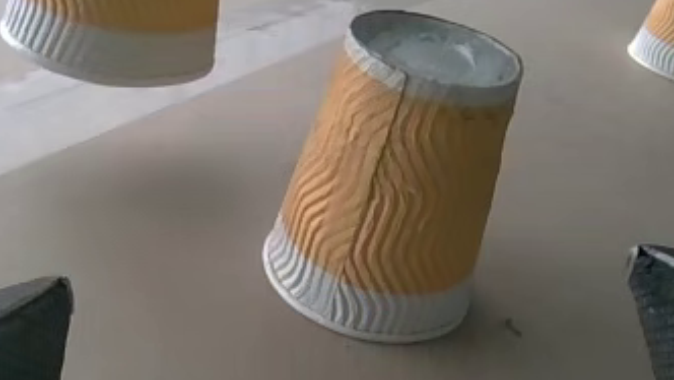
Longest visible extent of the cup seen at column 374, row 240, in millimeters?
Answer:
Roughly 97 mm
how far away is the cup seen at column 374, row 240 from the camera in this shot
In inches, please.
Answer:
Roughly 8.9 in
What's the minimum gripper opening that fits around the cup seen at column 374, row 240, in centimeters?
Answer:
Roughly 5.5 cm
